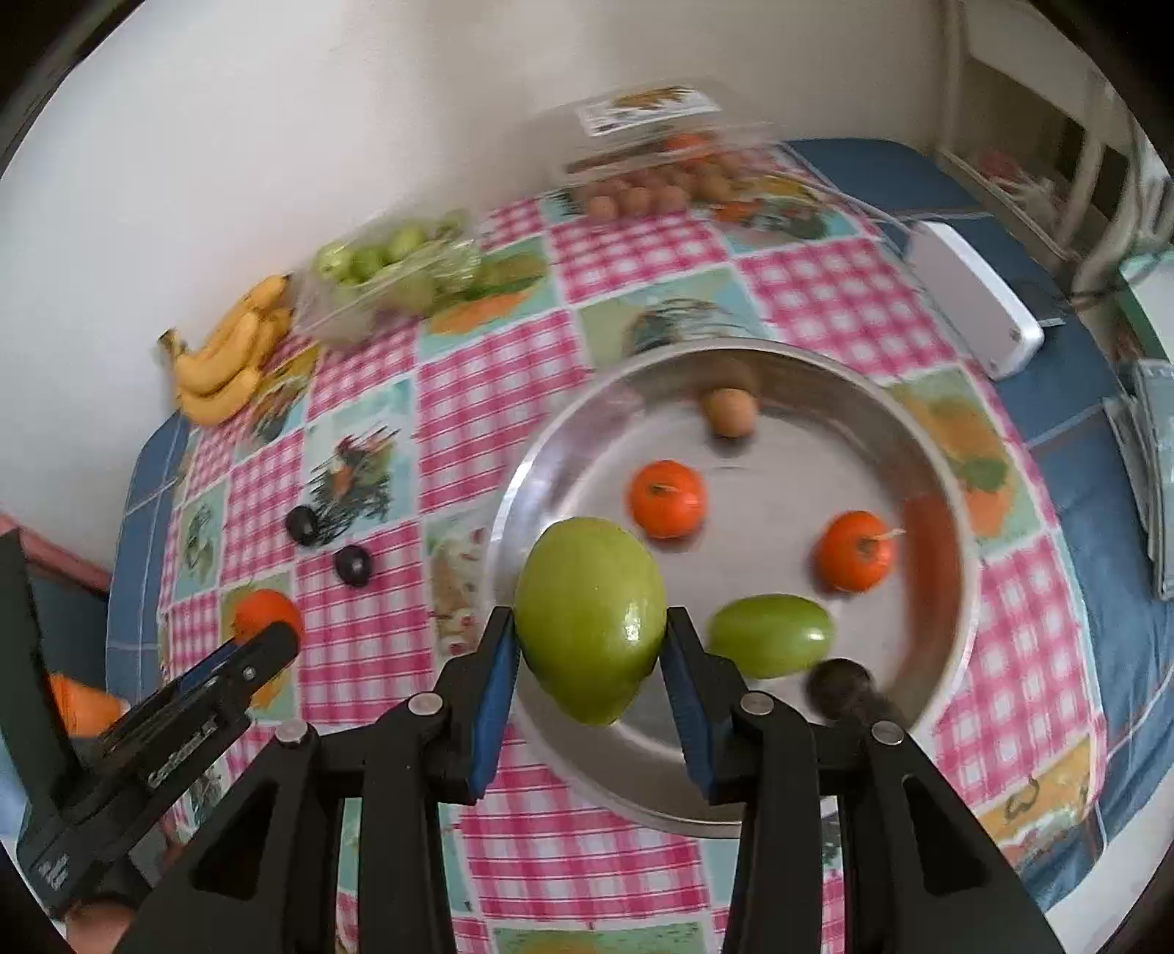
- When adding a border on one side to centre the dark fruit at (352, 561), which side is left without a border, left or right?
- right
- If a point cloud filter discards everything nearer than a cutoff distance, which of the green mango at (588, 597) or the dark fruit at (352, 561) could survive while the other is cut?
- the dark fruit
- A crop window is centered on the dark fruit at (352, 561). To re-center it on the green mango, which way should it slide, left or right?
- right
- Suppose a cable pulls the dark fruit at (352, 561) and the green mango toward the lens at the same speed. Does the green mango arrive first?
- yes
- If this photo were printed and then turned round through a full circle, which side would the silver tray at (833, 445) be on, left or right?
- right
